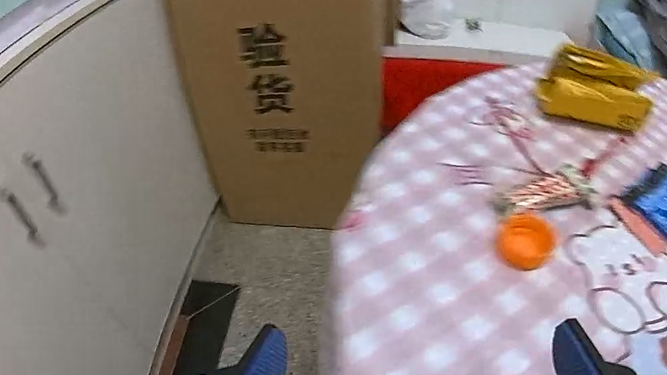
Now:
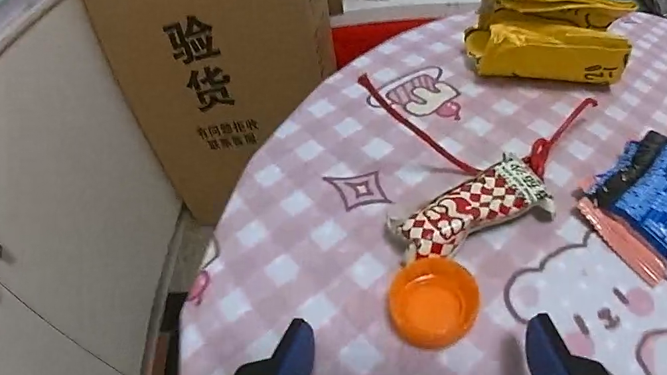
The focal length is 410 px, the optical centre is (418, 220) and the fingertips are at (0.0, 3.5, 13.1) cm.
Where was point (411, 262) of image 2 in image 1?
[510, 217]
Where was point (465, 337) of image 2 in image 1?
[544, 266]
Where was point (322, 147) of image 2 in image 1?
[439, 143]
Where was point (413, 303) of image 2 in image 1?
[513, 240]
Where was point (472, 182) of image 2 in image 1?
[546, 177]
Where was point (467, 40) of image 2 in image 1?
[538, 87]
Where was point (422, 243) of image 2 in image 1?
[518, 206]
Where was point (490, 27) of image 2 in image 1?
[557, 80]
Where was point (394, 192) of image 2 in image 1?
[492, 178]
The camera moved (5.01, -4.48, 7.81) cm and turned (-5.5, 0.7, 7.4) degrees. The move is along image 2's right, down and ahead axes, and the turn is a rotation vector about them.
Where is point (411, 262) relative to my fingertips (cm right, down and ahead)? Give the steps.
Match in image 1: (510, 217)
Lens distortion: small
Without the rotation = (510, 217) rotated by (5.5, -0.7, -7.4) degrees = (502, 166)
Shift in y = 166 − 262 = -96 px
Pixels from centre = 166 − 220 = -54 px
Depth = (focal length × move down − pixels from centre × move ahead) / shift = (410 × (-4.48) − (-54) × 7.81) / (-96) = (-1836.8 − (-421.74)) / (-96) = -1415.06 / (-96) = 14.7 cm
Right of the camera = (x − centre x) × depth / focal length = (411 − 418) × 14.7 / 410 = -0.3 cm
Down from the camera = (y − centre y) × depth / focal length = (262 − 220) × 14.7 / 410 = 1.5 cm
From the fingertips = (right, down, depth) − fingertips = (-0.3, 1.5, 14.7) − (0.0, 3.5, 13.1) = (-0.3, -2.0, 1.6) cm
Between the fingers? no
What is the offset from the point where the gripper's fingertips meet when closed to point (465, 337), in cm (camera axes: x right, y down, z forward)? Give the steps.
Match in image 1: (544, 266)
Lens distortion: small
Without the rotation = (544, 266) rotated by (5.5, -0.7, -7.4) degrees = (540, 210)
Shift in y = 210 − 337 = -127 px
Pixels from centre = 210 − 220 = -10 px
Depth = (focal length × move down − pixels from centre × move ahead) / shift = (410 × (-4.48) − (-10) × 7.81) / (-127) = (-1836.8 − (-78.1)) / (-127) = -1758.7 / (-127) = 13.8 cm
Right of the camera ≈ 1.7 cm
Down from the camera ≈ 4.1 cm
From the fingertips = (right, down, depth) − fingertips = (1.7, 4.1, 13.8) − (0.0, 3.5, 13.1) = (1.7, 0.6, 0.7) cm
Between the fingers? maybe
